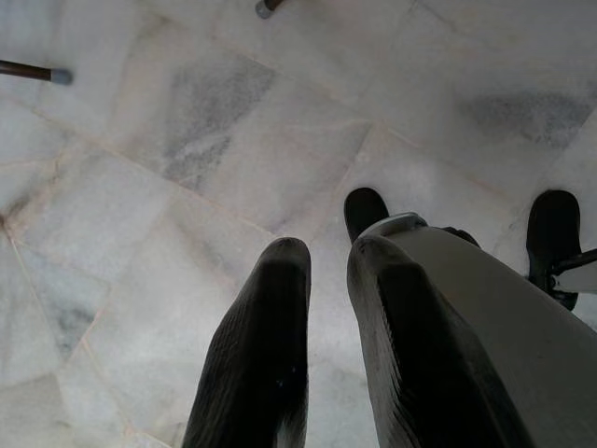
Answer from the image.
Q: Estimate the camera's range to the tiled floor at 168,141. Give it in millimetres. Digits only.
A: 692
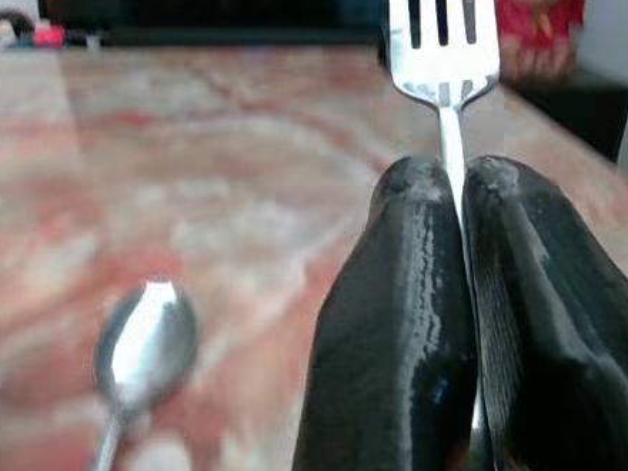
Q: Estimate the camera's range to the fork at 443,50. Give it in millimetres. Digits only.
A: 122
